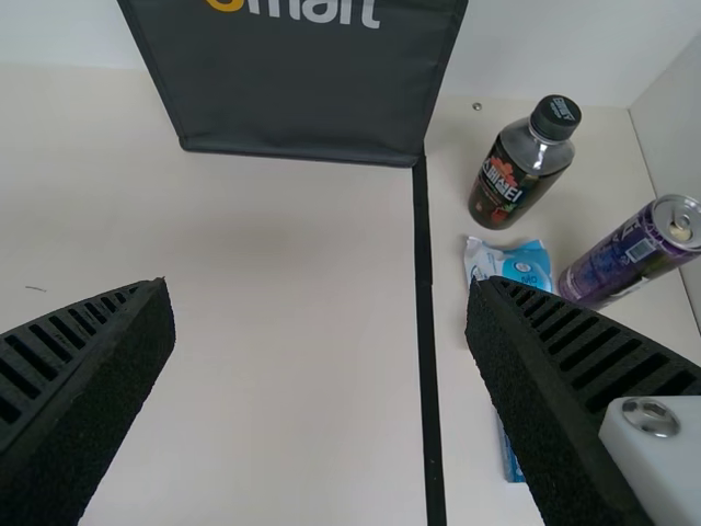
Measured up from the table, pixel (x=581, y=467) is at 14 inches.
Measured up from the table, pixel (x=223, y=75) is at 5 inches.
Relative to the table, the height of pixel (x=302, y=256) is 0 inches.
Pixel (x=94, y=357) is 14 inches above the table.
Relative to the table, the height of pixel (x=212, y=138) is 1 inch.
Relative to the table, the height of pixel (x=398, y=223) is 0 inches.
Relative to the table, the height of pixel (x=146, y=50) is 6 inches.
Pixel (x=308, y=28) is 7 inches above the table.
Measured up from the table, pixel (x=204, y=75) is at 5 inches.
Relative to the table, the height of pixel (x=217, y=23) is 7 inches.
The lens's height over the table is 17 inches.
